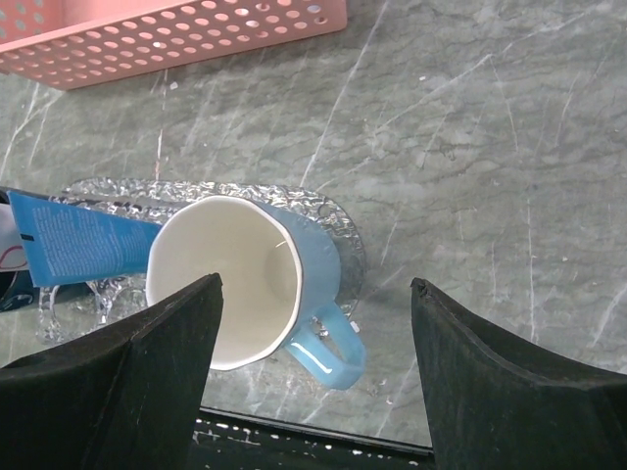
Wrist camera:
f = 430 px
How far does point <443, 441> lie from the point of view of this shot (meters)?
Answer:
0.103
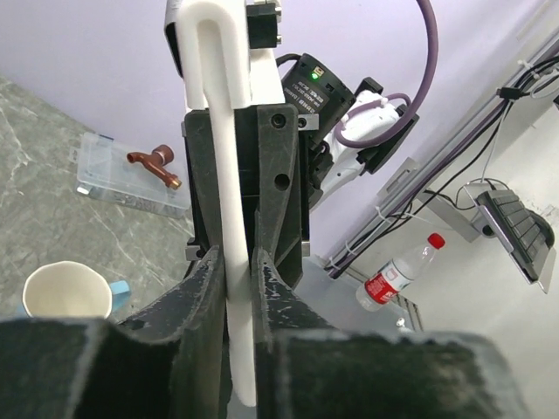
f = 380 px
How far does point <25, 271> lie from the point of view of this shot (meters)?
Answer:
0.460
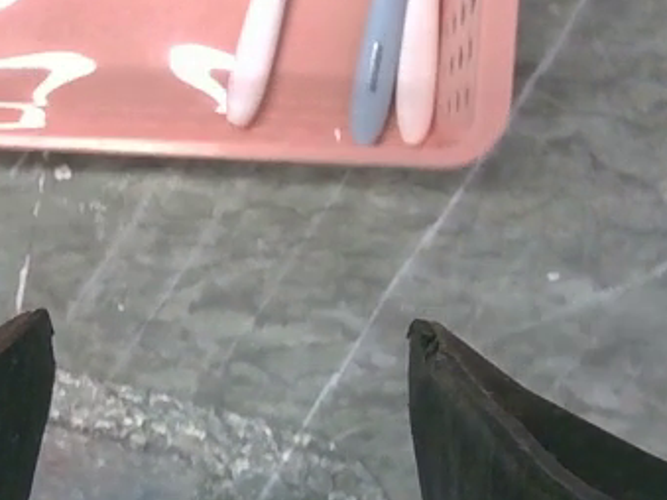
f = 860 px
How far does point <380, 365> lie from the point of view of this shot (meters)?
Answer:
0.347
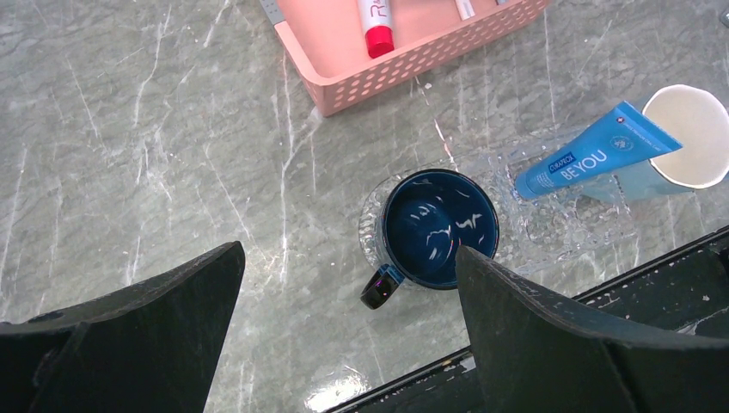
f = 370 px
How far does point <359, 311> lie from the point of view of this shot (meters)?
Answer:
0.342
